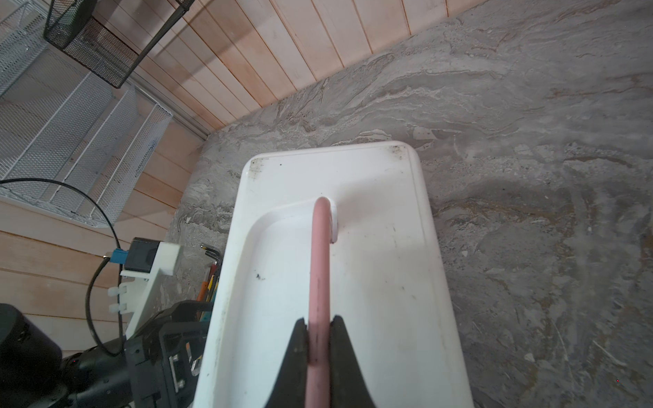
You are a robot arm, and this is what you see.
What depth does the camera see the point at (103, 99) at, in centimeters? About 55.5 cm from the camera.
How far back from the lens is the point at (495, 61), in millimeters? Roughly 319 mm from the viewpoint.
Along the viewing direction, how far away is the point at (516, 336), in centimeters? About 20.4 cm.
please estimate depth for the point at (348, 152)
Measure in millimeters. Maybe 169 mm.
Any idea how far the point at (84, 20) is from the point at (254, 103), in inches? About 14.9 in apart.
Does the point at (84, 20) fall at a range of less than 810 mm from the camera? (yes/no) yes
